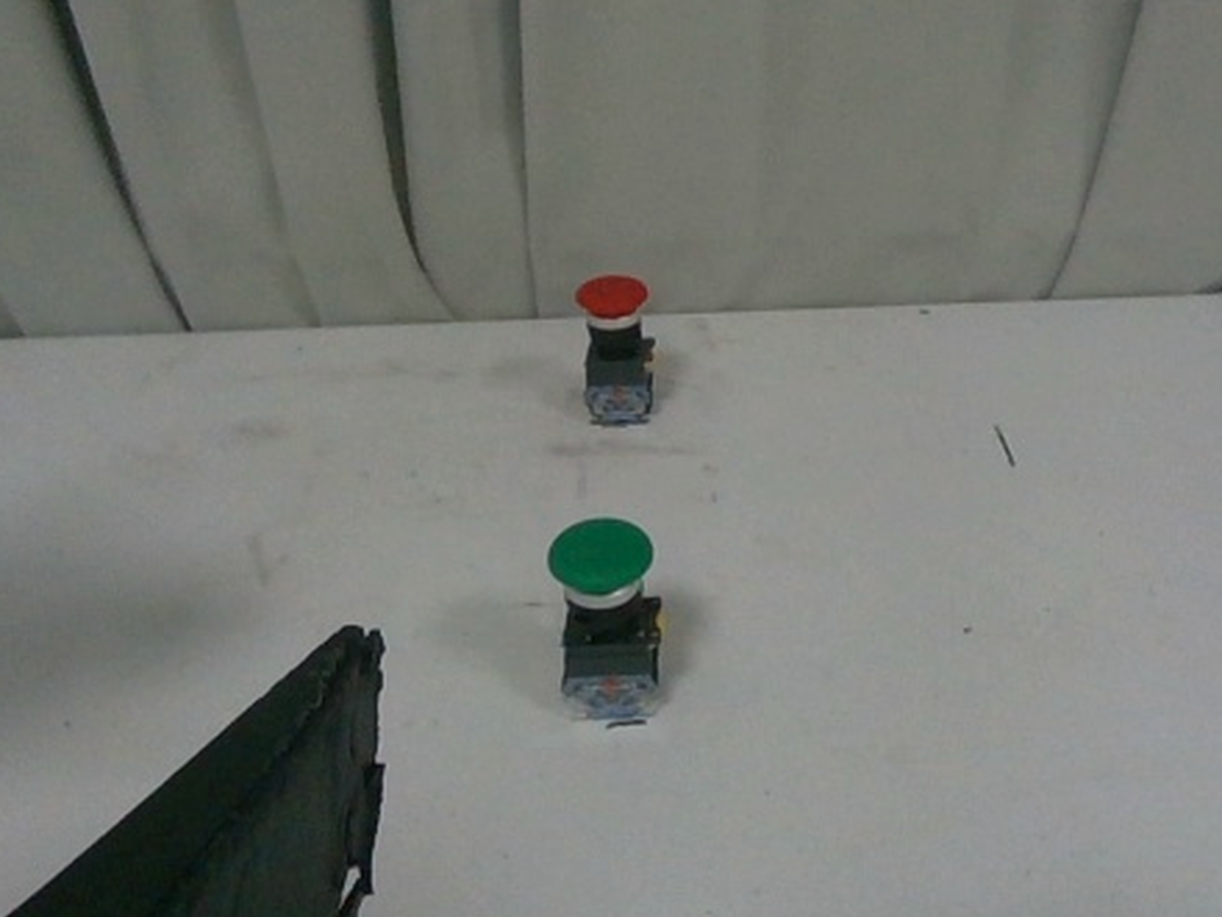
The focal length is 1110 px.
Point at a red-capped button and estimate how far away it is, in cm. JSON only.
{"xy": [606, 298], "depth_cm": 58.1}
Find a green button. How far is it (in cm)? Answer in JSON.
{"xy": [601, 557], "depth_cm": 39.6}
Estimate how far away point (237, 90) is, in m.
0.617
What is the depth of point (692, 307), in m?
0.712
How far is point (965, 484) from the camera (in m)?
0.555
